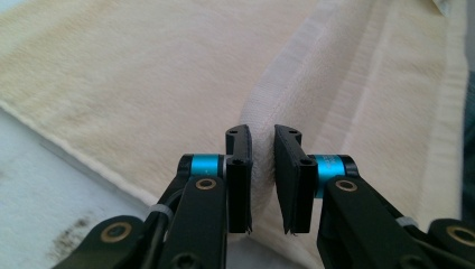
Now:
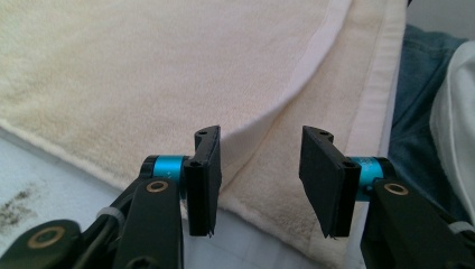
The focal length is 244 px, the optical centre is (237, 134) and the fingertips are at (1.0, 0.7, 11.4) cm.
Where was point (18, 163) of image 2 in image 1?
[77, 187]
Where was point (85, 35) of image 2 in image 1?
[142, 59]
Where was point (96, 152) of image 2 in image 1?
[156, 185]
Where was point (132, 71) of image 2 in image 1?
[191, 101]
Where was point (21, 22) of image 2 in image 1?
[80, 41]
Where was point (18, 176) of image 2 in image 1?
[77, 202]
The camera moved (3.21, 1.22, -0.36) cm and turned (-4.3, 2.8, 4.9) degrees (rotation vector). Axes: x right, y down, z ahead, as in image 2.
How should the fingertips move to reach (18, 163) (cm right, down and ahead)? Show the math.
Same point in image 1: (77, 187)
Lens distortion: small
Without the rotation = (77, 187) rotated by (4.3, -2.8, -4.9) degrees = (67, 184)
Parallax in x = 67 - 18 = 49 px
Pixels from centre = 67 - 237 = -170 px
Depth = (focal length * move right - pixels from centre * move ahead) / parallax = (244 * 3.21 - (-170) * (-0.36)) / 49 = (783.24 - 61.2) / 49 = 722.04 / 49 = 14.7 cm
Right of the camera ≈ -13.4 cm
Down from the camera ≈ 1.7 cm
From the fingertips = (right, down, depth) - fingertips = (-13.4, 1.7, 14.7) - (1.0, 0.7, 11.4) = (-14.4, 1.0, 3.3) cm
Would the fingertips close on that exact spot? no
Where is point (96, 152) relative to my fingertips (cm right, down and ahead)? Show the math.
Same point in image 1: (156, 185)
Lens distortion: small
Without the rotation = (156, 185) rotated by (4.3, -2.8, -4.9) degrees = (148, 174)
Parallax in x = 148 - 96 = 52 px
Pixels from centre = 148 - 237 = -89 px
Depth = (focal length * move right - pixels from centre * move ahead) / parallax = (244 * 3.21 - (-89) * (-0.36)) / 52 = (783.24 - 32.04) / 52 = 751.2 / 52 = 14.4 cm
Right of the camera = (x - centre x) * depth / focal length = (96 - 237) * 14.4 / 244 = -8.3 cm
Down from the camera = (y - centre y) * depth / focal length = (152 - 134) * 14.4 / 244 = 1.1 cm
From the fingertips = (right, down, depth) - fingertips = (-8.3, 1.1, 14.4) - (1.0, 0.7, 11.4) = (-9.3, 0.4, 3.0) cm
Would the fingertips close on that exact spot? no
